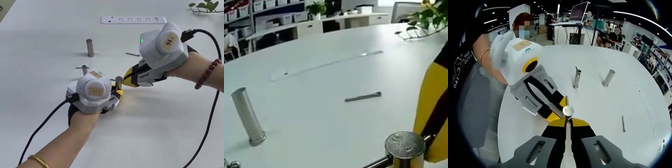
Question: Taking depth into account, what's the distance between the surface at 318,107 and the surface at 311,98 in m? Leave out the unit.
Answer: 0.04

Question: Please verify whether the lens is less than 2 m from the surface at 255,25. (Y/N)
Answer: N

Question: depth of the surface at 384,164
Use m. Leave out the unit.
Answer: 0.08

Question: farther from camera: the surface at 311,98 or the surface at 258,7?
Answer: surface at 258,7

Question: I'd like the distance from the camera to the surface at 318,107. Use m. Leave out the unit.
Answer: 0.26

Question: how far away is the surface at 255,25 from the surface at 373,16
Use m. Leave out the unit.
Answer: 3.30

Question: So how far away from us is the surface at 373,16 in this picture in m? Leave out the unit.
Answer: 3.14

